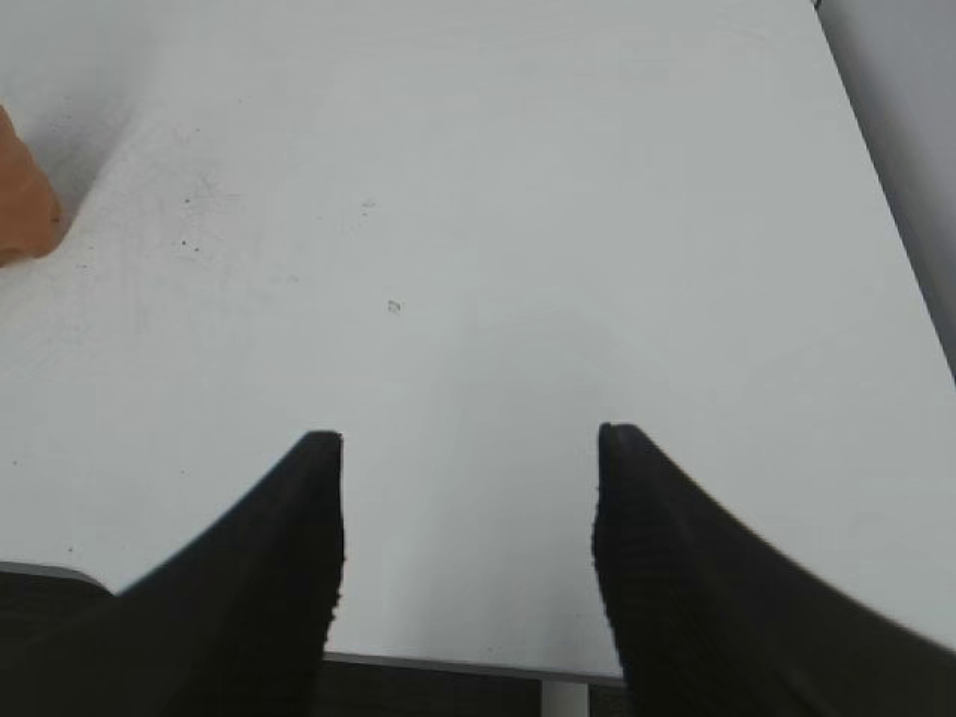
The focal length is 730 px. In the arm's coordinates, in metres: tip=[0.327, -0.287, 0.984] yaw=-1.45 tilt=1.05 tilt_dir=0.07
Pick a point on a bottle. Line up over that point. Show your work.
Bottle: at (32, 232)
Going straight down, the gripper lands at: (414, 711)
Gap right in the picture: about -0.223 m
Gap up in the picture: about 0.243 m
Picture right, in the arm's axes = (cos(yaw), sin(yaw)) = (cos(-1.45), sin(-1.45)) = (0.121, -0.993)
Picture up, in the arm's axes = (-sin(yaw), cos(yaw)) = (0.993, 0.121)
Move = gap right * picture right + gap up * picture up = -0.223 * (0.121, -0.993) + 0.243 * (0.993, 0.121) = (0.214, 0.251) m
Goal = tip + move = (0.327, -0.287) + (0.214, 0.251) = (0.541, -0.036) m
Distance to move = sqrt(0.214^2 + 0.251^2) = 0.330 m
Already lined up (within 0.02 m)? 0.330 >= 0.02, so no
